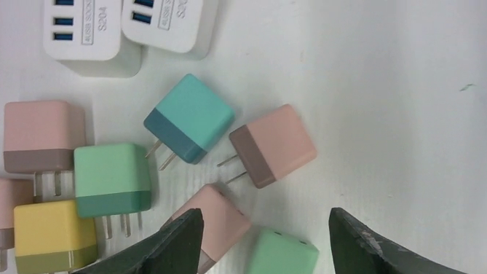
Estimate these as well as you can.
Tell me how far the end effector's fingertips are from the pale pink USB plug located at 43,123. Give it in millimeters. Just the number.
158
